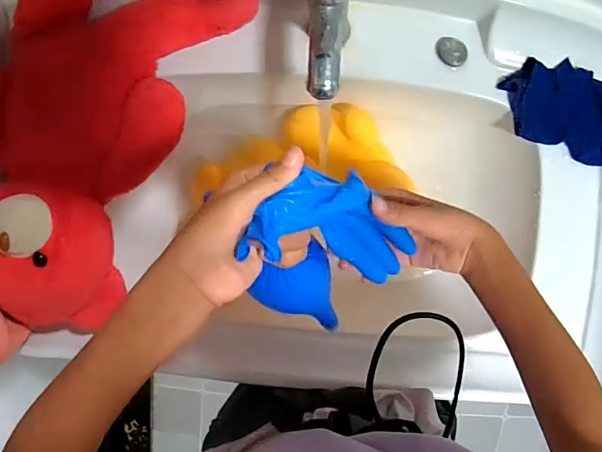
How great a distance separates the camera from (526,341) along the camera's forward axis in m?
0.33

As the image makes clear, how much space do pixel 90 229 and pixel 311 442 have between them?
301 millimetres

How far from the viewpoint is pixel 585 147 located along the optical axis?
0.50m

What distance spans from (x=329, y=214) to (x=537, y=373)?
0.655ft

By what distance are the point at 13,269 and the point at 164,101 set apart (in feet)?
0.75

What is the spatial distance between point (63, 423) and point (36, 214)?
239 mm

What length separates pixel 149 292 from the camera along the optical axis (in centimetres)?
27.6

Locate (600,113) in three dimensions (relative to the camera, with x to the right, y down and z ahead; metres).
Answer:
(0.367, -0.150, 0.491)

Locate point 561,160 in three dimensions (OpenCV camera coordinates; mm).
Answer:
(312, -87, 507)

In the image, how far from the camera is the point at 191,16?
0.45 m

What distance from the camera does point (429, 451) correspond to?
11.91 inches

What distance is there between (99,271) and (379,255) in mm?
293

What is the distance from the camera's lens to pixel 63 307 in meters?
0.45

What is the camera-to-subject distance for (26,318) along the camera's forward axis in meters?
0.43

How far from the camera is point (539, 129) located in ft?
1.61

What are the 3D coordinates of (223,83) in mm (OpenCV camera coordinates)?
(-98, -191, 606)

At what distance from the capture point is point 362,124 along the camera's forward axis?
0.57m
